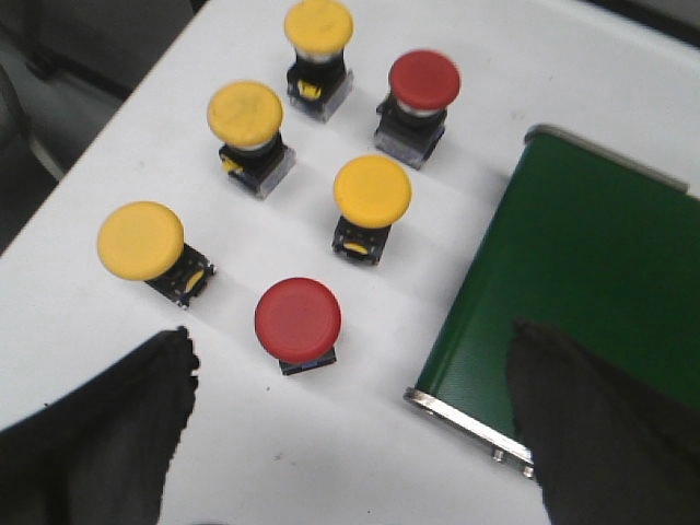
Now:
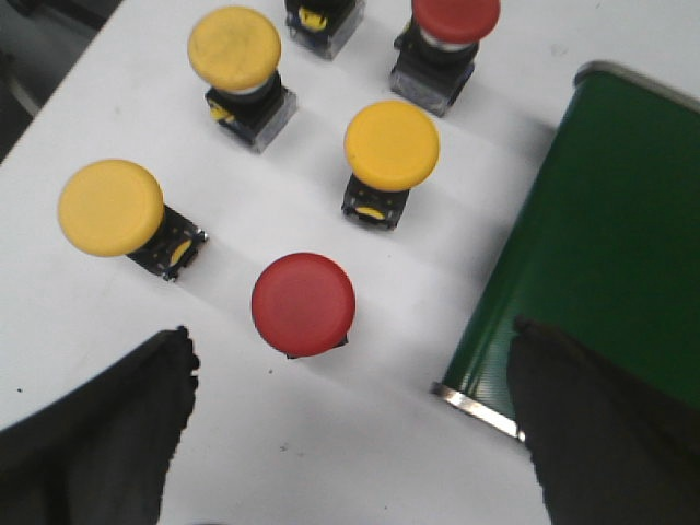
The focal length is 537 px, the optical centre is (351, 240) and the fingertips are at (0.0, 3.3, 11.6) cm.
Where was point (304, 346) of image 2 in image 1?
[298, 353]
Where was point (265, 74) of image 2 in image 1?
[269, 134]
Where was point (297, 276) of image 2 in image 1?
[293, 295]
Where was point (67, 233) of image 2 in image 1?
[103, 260]
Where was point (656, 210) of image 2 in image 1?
[591, 244]
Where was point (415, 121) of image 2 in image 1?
[392, 171]
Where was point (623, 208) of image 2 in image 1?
[563, 242]
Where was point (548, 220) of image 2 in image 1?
[499, 251]
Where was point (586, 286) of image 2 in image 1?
[533, 306]
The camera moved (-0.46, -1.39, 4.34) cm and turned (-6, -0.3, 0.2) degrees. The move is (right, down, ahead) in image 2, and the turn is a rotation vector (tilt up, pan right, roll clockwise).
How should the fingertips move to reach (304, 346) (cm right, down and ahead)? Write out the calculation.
Same point in image 1: (298, 353)
Lens distortion: small
With the camera's turn undone = (298, 353) rotated by (6, 0.3, -0.2) degrees = (302, 295)
Parallax in y = 295 − 346 = -51 px
Pixels from centre = 295 − 240 = 55 px
Depth = (focal length × move down − pixels from centre × move ahead) / parallax = (537 × (-1.39) − 55 × 4.34) / (-51) = (-746.43 − 238.7) / (-51) = -985.13 / (-51) = 19.3 cm
Right of the camera = (x − centre x) × depth / focal length = (304 − 351) × 19.3 / 537 = -1.7 cm
Down from the camera = (y − centre y) × depth / focal length = (346 − 240) × 19.3 / 537 = 3.8 cm
Offset = (right, down, depth) − fingertips = (-1.7, 3.8, 19.3) − (0.0, 3.3, 11.6) = (-1.7, 0.5, 7.7) cm
Between the fingers? no
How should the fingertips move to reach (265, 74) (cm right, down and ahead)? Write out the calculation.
Same point in image 1: (269, 134)
Lens distortion: small
With the camera's turn undone = (269, 134) rotated by (6, 0.3, -0.2) degrees = (269, 75)
Parallax in x = 269 − 265 = 4 px, too small to triangulate
Depth ≈ 22.0 cm
Right of the camera = (x − centre x) × depth / focal length = (265 − 351) × 22.0 / 537 = -3.5 cm
Down from the camera = (y − centre y) × depth / focal length = (74 − 240) × 22.0 / 537 = -6.8 cm
Offset = (right, down, depth) − fingertips = (-3.5, -6.8, 22.0) − (0.0, 3.3, 11.6) = (-3.5, -10.1, 10.4) cm
Between the fingers? no
